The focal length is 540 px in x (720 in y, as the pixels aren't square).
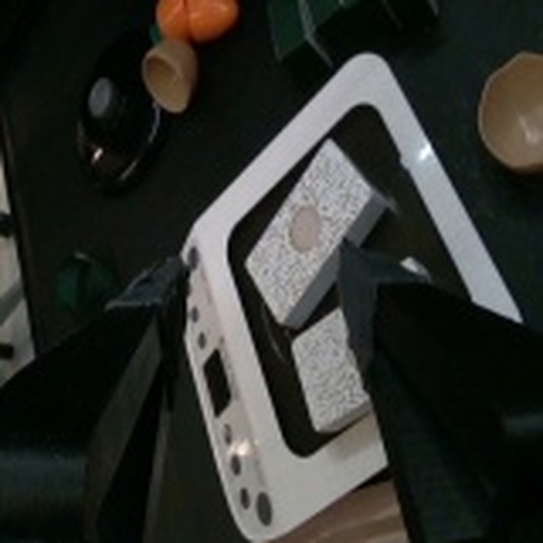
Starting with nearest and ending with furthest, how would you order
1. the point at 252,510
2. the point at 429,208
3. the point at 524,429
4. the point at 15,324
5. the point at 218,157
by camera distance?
1. the point at 524,429
2. the point at 429,208
3. the point at 252,510
4. the point at 218,157
5. the point at 15,324

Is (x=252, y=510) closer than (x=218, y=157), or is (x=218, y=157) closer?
(x=252, y=510)

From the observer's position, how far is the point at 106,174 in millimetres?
443

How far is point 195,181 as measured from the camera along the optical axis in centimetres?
40.4

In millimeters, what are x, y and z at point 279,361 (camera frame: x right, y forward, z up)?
(4, 308, -38)

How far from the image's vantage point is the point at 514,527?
76 millimetres

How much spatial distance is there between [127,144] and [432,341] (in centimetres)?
37.7

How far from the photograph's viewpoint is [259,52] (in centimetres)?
38.5

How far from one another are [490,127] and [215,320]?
178mm

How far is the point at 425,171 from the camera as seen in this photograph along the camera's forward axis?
0.274m

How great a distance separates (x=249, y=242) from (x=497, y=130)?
0.477ft

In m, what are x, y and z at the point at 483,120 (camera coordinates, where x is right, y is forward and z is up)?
(0.104, 0.266, 0.056)

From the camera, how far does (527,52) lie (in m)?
0.285

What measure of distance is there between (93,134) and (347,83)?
0.802 ft

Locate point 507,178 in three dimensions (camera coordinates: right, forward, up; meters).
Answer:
(0.122, 0.283, 0.037)

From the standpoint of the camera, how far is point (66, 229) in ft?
1.600

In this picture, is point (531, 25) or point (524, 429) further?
point (531, 25)

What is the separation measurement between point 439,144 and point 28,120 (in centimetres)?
43.6

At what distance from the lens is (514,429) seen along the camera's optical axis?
7.5 cm

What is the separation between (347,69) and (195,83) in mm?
141

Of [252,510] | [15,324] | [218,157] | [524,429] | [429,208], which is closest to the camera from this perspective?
[524,429]

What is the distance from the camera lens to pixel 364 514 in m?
0.291

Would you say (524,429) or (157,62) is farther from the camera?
(157,62)
